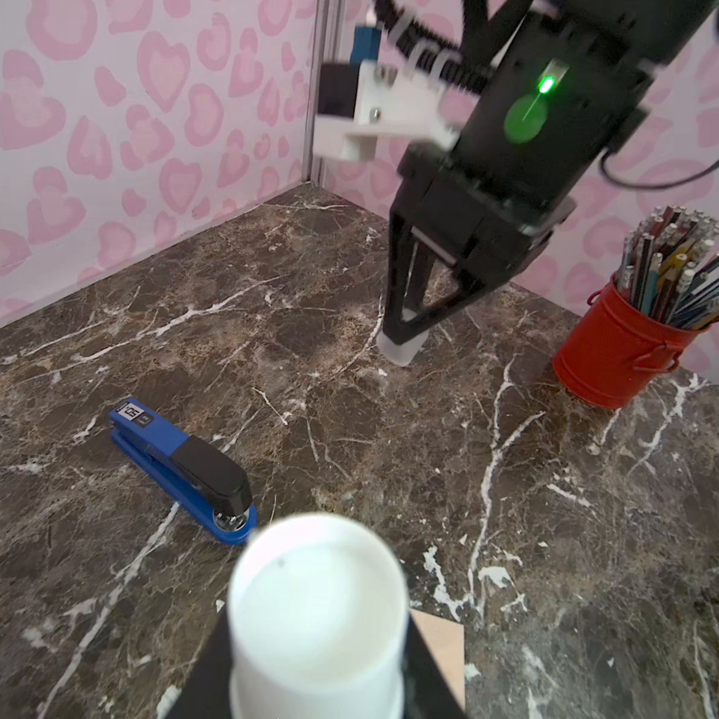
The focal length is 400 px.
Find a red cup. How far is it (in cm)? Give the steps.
Location: (622, 348)
Endpoints: (593, 404), (645, 316)
Apparent span = √((645 - 593)² + (404 - 316)²) = 102 px
Actual span ≈ 10.8 cm
Depth = focal length · actual span / apparent span = 400 · 10.8 / 102 = 42.4 cm
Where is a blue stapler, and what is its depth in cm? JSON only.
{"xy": [190, 468], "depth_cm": 29.4}
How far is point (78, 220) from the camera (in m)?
0.486
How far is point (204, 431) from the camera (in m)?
0.379
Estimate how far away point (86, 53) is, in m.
0.415
